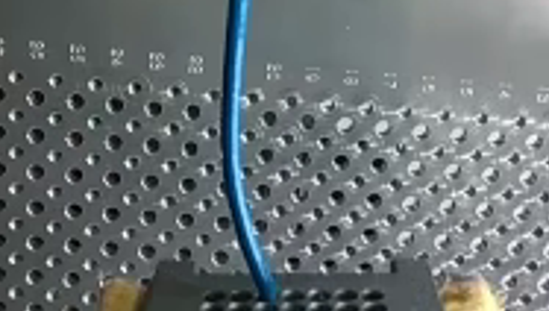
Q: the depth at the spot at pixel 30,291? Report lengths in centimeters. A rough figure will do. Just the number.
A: 50
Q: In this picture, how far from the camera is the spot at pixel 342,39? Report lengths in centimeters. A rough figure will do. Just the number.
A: 46
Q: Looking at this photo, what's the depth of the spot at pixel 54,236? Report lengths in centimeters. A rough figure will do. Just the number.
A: 49
